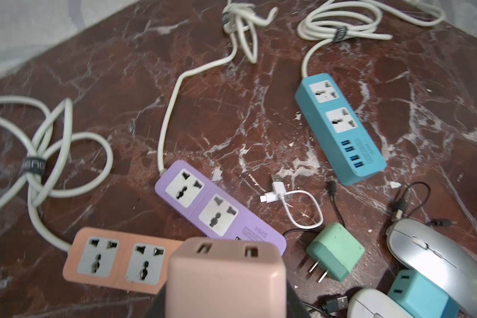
(1) The blue power strip located at (355, 157) length (cm)?
Solution: about 16.1cm
(2) what's the real distance the blue power strip located at (355, 157) to the green charger located at (336, 251)
[cm]
Solution: about 11.6cm
(3) Pick the farther one: the green charger located at (336, 251) or the blue power strip located at (355, 157).
Solution: the blue power strip
